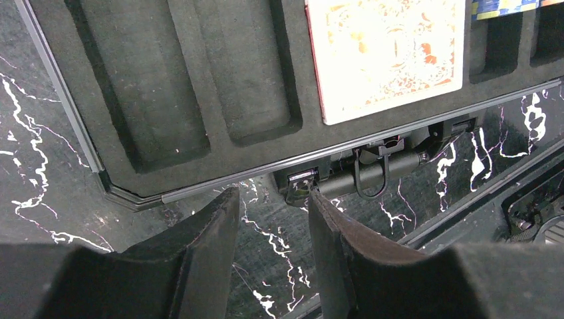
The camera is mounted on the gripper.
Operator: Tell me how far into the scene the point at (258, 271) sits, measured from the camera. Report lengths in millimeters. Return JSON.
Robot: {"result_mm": 246}
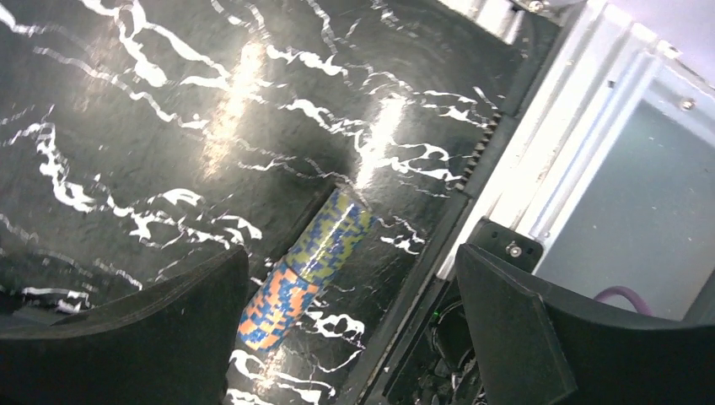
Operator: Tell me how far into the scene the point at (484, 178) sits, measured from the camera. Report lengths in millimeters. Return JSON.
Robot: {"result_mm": 318}
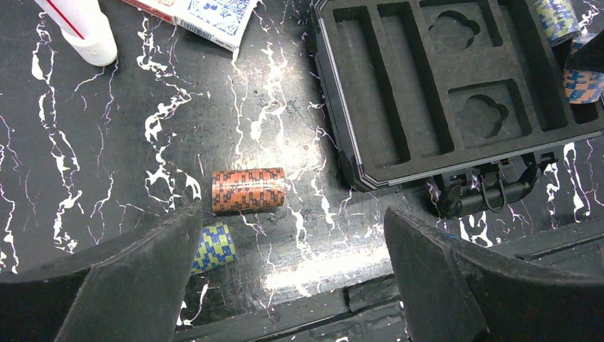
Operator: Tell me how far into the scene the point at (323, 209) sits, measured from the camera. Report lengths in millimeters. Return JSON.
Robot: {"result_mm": 337}
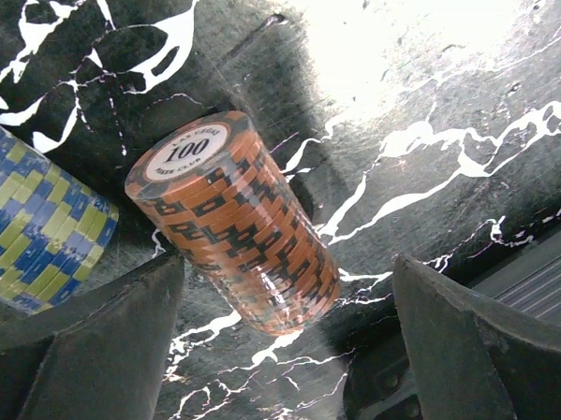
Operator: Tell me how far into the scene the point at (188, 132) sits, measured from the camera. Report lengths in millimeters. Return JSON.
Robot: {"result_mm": 124}
